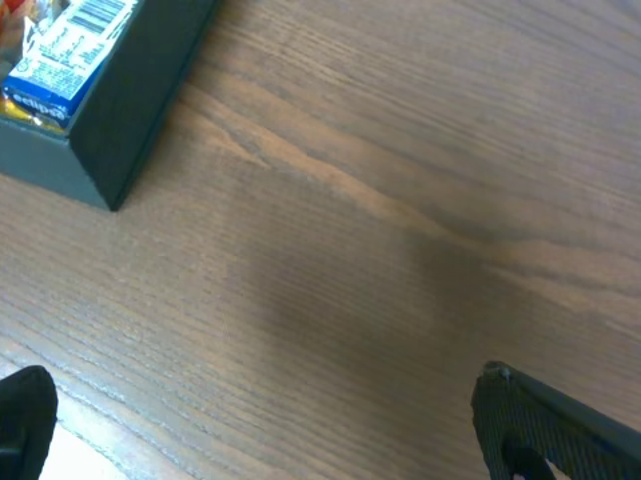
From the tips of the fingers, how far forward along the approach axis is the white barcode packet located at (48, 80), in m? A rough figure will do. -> The white barcode packet located at (48, 80): 0.13 m.
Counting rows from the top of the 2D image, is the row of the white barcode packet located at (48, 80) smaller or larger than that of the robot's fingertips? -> The row number is smaller for the white barcode packet located at (48, 80).
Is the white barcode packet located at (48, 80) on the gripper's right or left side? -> Left, judging by the image.
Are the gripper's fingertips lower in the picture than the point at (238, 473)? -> No.
